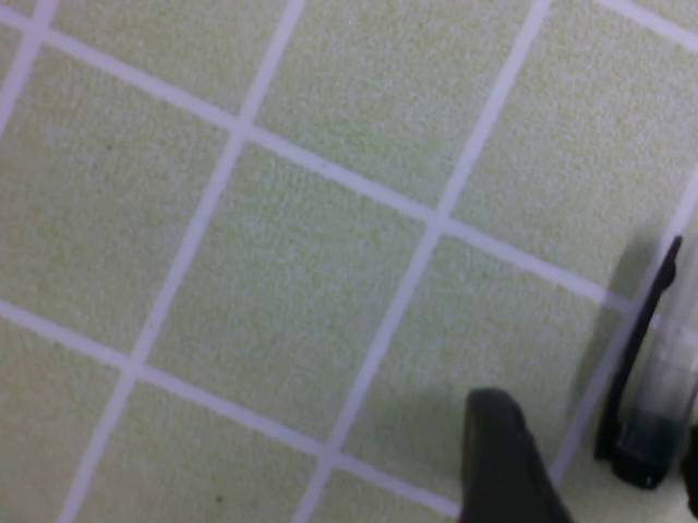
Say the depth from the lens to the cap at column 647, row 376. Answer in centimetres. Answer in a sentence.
Looking through the camera, the cap at column 647, row 376 is about 13.0 cm away.

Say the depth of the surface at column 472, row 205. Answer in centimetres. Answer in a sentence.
Looking through the camera, the surface at column 472, row 205 is about 12.9 cm away.

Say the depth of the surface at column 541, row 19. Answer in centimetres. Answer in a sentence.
Looking through the camera, the surface at column 541, row 19 is about 12.9 cm away.

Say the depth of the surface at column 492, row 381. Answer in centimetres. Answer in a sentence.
Looking through the camera, the surface at column 492, row 381 is about 13.1 cm away.

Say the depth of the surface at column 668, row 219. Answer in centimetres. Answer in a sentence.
Looking through the camera, the surface at column 668, row 219 is about 13.0 cm away.

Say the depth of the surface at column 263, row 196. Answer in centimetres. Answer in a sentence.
Looking through the camera, the surface at column 263, row 196 is about 12.8 cm away.

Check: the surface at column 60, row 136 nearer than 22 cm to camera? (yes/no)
Yes.

